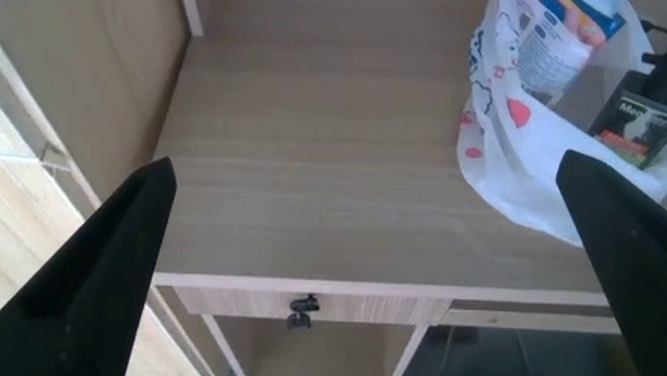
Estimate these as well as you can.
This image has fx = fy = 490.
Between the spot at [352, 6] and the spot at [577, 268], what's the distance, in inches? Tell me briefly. Straight line: 16.4 inches.
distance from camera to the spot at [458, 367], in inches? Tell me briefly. Estimated at 42.2 inches.
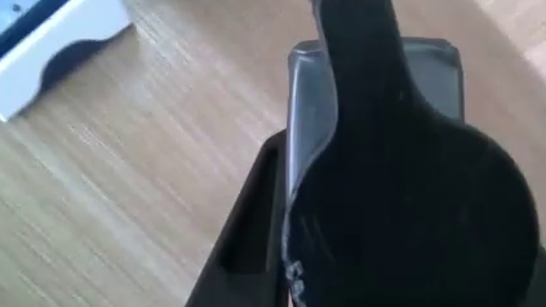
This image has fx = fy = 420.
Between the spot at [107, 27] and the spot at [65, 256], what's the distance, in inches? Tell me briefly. Straight line: 5.8 inches.
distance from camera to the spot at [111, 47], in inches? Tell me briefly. Estimated at 11.9 inches.
